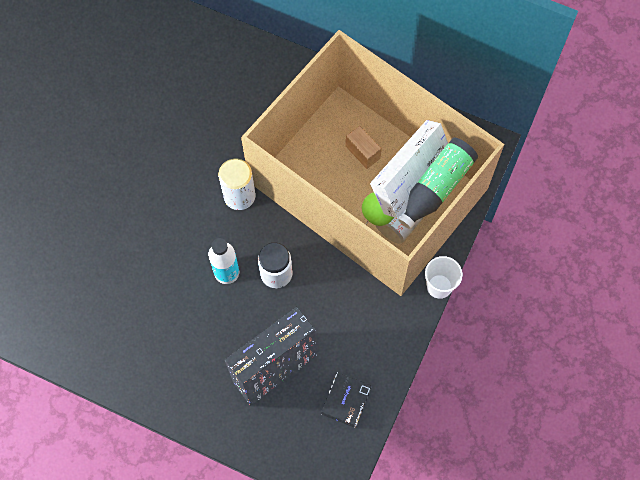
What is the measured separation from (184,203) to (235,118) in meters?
0.22

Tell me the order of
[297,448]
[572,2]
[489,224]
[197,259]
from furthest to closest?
1. [572,2]
2. [489,224]
3. [197,259]
4. [297,448]

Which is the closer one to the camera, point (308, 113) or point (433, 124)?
point (433, 124)

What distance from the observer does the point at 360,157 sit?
2.22 meters

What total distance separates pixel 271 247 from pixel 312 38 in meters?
0.65

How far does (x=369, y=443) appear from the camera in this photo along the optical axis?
2.05 m

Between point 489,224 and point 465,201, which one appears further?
point 489,224

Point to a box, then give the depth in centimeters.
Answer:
(408, 168), 202.5 centimeters

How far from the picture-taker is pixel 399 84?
209.8cm

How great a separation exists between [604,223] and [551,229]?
0.494 ft

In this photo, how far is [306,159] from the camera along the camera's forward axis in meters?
2.25

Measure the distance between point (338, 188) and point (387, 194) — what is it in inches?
9.47

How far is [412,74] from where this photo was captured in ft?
7.97

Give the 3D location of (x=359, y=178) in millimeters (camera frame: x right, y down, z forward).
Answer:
(83, -129, 2230)

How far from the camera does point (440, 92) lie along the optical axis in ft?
8.03

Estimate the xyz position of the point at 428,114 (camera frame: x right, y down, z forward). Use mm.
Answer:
(216, -250, 2117)

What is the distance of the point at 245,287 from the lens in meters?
2.15

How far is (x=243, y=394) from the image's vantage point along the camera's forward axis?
203.8cm
